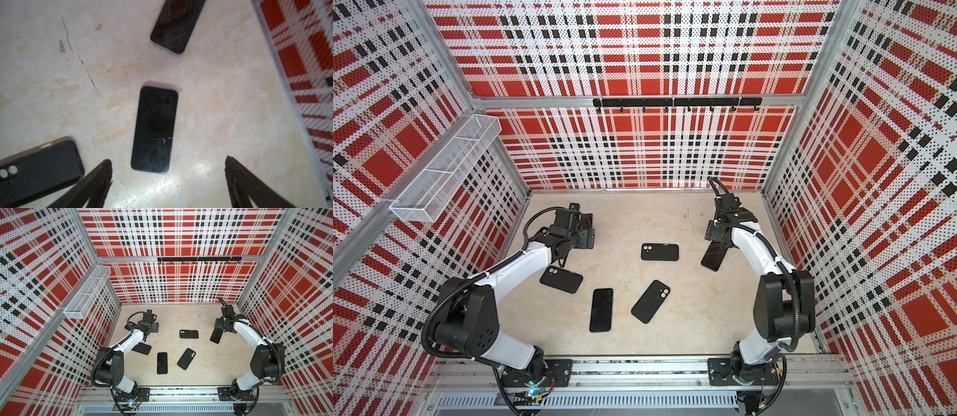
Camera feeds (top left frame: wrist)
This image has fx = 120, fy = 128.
<question>How wide should I open the fingers to get around the phone at (x=154, y=130)?
1. 29.4 cm 2. 7.1 cm 3. 60.0 cm 4. 14.4 cm</question>
<answer>2. 7.1 cm</answer>
<question>Find the distance between the phone at (x=154, y=130) and the camera.
1. 21.7 cm 2. 5.5 cm 3. 10.9 cm</question>
<answer>1. 21.7 cm</answer>
